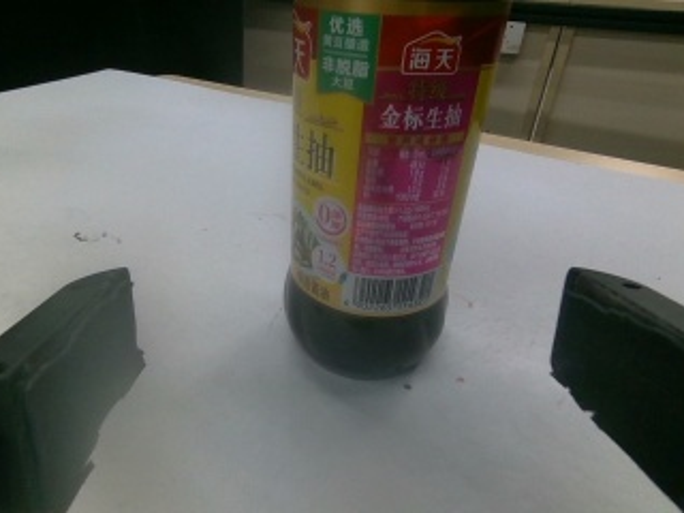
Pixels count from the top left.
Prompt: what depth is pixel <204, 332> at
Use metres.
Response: 0.197 meters.

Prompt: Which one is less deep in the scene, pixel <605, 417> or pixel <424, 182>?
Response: Pixel <605, 417>.

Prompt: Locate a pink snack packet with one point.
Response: Not visible.

